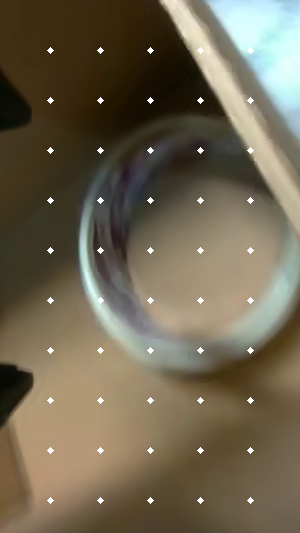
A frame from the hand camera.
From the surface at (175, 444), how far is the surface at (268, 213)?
Approximately 10.1 centimeters
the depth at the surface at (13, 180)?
Approximately 20.8 centimeters
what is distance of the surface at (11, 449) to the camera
Approximately 23.0 centimeters
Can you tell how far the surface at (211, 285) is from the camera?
Approximately 18.3 centimeters
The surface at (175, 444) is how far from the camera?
Approximately 18.7 centimeters
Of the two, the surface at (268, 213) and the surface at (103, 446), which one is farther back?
The surface at (103, 446)
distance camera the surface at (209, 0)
Approximately 19.1 centimeters
